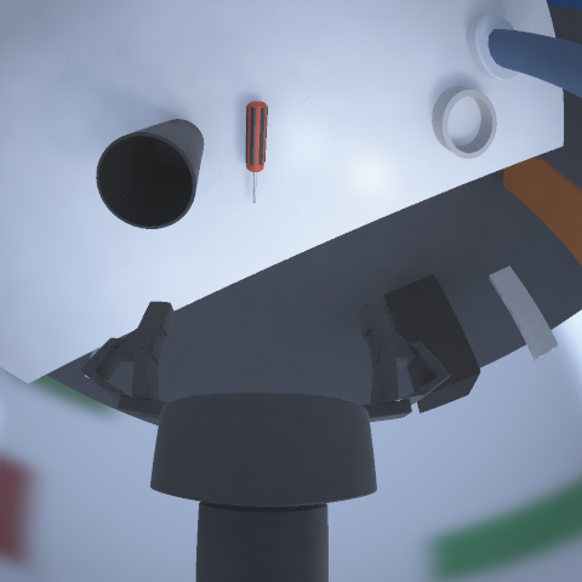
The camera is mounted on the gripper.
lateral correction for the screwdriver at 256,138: left: 12 millimetres
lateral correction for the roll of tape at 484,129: right: 280 millimetres
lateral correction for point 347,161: right: 95 millimetres
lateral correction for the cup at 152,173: left: 126 millimetres
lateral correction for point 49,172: left: 304 millimetres
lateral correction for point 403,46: right: 143 millimetres
